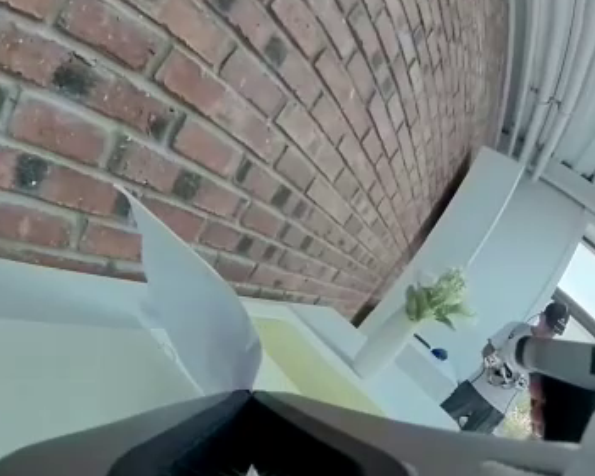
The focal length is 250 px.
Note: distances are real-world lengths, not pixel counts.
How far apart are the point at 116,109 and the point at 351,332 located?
2.876ft

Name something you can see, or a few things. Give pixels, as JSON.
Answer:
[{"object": "sheet", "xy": [185, 302]}]

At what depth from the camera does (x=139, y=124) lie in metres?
0.258

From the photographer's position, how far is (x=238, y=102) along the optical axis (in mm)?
337

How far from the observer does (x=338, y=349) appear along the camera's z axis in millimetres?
621

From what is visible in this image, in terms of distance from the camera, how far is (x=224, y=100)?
0.321 meters

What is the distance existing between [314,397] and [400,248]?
1164mm

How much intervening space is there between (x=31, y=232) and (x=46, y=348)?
154 mm

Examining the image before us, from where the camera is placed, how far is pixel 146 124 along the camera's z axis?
263 mm

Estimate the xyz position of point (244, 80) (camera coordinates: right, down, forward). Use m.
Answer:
(-0.066, -0.220, 0.325)

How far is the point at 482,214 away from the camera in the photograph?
126.0 cm

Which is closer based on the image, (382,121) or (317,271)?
(382,121)

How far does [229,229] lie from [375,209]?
55.9 cm

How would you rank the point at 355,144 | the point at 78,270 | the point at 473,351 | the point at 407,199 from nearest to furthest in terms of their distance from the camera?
the point at 78,270
the point at 355,144
the point at 407,199
the point at 473,351

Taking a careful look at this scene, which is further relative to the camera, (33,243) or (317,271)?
(317,271)

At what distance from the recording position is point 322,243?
0.717 metres

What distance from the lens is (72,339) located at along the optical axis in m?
0.176

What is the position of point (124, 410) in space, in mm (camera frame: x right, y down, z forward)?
(-144, 146, 156)
